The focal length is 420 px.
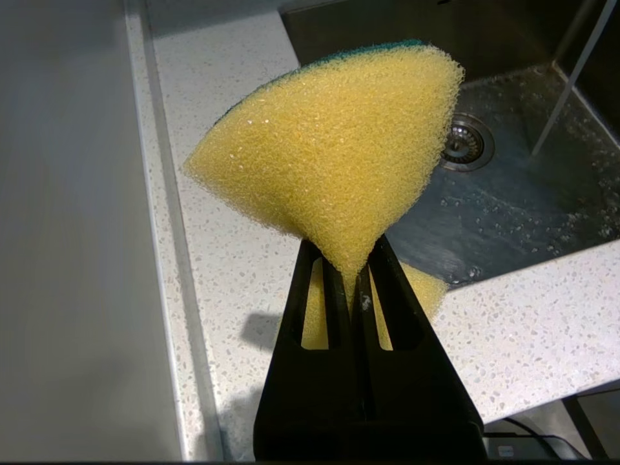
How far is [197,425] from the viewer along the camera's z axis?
262 mm

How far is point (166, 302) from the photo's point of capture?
0.30 m

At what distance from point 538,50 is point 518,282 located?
49.7 cm

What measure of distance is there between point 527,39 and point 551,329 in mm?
506

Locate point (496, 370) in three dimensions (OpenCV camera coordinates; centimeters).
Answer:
(13.8, 10.2, 30.6)

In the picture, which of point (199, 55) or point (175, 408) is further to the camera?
point (199, 55)

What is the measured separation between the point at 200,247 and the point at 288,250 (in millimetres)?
77

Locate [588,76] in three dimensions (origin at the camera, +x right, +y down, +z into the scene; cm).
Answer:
(43.1, -24.2, 64.4)

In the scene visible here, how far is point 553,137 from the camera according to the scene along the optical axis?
24.82 inches

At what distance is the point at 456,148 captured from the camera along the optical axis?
627 millimetres

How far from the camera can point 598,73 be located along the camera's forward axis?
0.62 metres

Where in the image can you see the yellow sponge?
(333,155)

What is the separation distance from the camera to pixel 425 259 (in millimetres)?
547

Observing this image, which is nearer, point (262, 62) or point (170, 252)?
point (170, 252)

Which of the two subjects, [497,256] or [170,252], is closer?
[170,252]

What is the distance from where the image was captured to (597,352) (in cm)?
31.0

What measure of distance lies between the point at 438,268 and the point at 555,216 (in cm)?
18.9

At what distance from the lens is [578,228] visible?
1.855 feet
